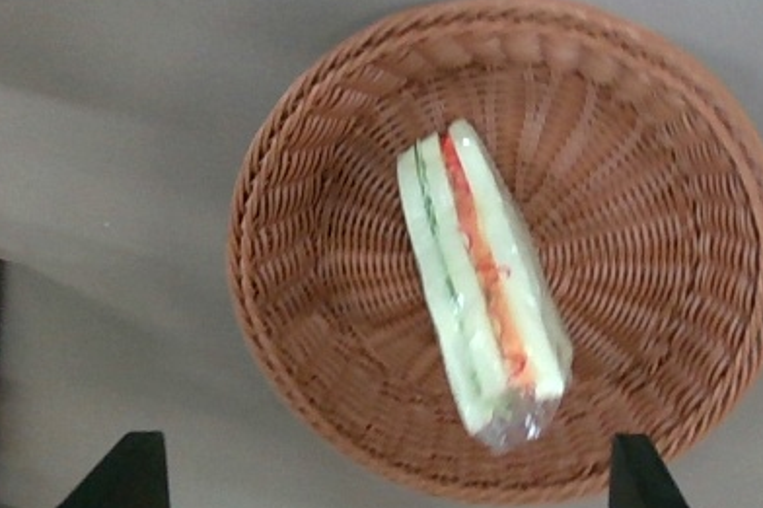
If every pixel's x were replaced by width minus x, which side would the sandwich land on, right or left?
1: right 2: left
2: left
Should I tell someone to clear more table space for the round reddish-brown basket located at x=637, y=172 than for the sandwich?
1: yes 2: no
1: yes
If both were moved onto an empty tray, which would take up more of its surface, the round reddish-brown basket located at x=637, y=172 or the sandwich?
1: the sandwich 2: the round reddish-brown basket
2: the round reddish-brown basket
